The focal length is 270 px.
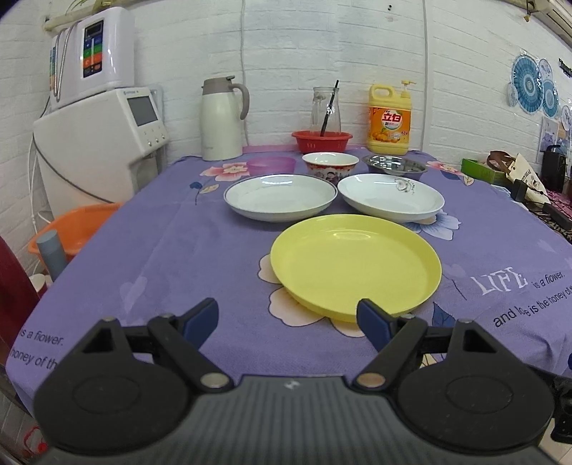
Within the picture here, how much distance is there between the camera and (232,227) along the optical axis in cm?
36.5

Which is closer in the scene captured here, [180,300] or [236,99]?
[180,300]

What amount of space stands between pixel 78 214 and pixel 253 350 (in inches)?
31.59

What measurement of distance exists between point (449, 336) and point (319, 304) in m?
0.134

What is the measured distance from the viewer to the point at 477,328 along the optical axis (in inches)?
3.06

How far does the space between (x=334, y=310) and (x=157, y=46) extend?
3.199 ft

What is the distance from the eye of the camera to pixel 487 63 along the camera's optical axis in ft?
2.389

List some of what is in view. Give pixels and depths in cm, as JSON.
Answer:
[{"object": "purple floral cloth", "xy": [200, 250], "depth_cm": 31.5}, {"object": "white-painted brick wall", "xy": [357, 53], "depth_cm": 73.4}]

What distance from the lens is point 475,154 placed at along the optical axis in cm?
93.6

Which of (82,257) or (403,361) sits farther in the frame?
(82,257)

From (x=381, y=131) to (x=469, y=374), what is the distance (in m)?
0.844

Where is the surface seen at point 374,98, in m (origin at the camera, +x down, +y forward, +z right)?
(-0.436, 0.733, 0.249)

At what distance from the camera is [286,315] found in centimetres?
22.3

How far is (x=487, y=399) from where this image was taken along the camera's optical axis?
42mm

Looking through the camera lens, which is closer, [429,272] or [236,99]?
[429,272]

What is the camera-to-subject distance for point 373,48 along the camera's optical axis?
2.379 ft

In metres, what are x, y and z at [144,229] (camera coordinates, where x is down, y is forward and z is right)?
(-0.012, 0.362, -0.230)

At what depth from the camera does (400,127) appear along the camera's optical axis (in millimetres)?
760
